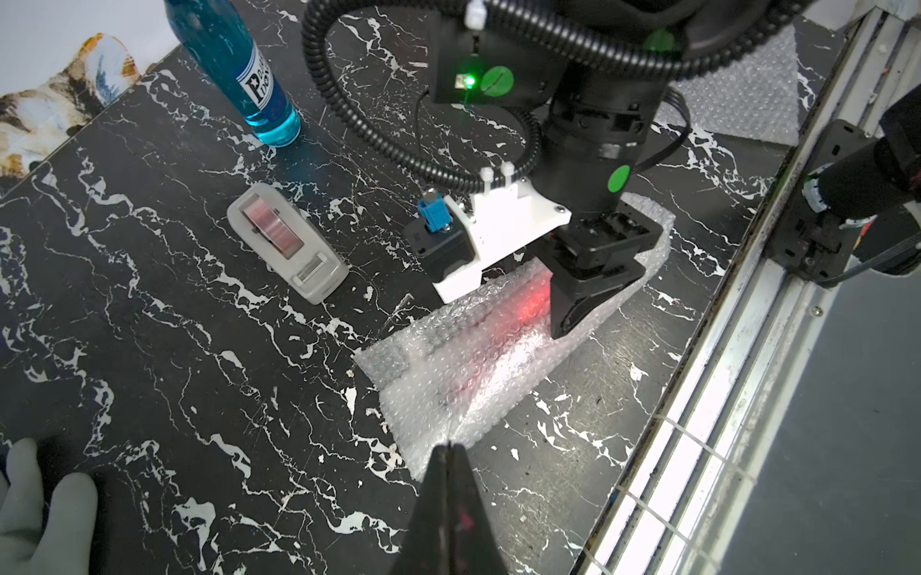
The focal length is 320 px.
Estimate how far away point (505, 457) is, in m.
0.30
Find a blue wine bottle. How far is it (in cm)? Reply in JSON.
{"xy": [206, 22], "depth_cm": 25.7}
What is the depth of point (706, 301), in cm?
33.9
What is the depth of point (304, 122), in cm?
39.7
